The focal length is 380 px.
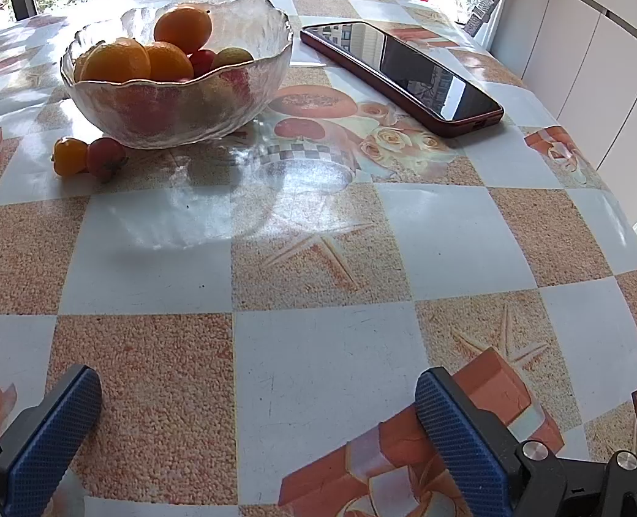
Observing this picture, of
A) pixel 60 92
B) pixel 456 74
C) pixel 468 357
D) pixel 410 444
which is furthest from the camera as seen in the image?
pixel 456 74

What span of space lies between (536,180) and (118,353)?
23.6cm

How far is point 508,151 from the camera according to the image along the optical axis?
0.216m

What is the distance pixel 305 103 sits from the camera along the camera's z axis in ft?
0.701

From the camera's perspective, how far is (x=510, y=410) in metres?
0.118

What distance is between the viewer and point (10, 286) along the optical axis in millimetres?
117

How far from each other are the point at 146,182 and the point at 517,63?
6.027ft

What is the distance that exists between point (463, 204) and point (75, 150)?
0.192 metres

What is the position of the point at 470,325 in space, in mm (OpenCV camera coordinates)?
(59, 25, 137)

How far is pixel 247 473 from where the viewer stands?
9.6 cm

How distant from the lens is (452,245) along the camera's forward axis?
0.526ft

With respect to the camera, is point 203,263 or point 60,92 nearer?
point 203,263

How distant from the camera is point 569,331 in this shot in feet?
0.464

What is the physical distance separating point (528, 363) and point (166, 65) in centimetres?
21.4

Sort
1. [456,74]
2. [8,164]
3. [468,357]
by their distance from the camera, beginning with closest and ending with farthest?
1. [468,357]
2. [8,164]
3. [456,74]

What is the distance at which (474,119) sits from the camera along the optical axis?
216mm

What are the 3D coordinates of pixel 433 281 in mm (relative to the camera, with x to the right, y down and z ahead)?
(46, 9, 147)

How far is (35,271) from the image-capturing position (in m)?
0.123

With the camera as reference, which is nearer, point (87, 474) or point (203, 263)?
point (87, 474)

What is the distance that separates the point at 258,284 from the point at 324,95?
0.471ft

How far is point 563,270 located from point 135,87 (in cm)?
21.1

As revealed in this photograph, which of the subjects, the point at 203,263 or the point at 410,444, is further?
the point at 203,263

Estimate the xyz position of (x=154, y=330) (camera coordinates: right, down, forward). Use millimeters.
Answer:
(-55, 25, 118)
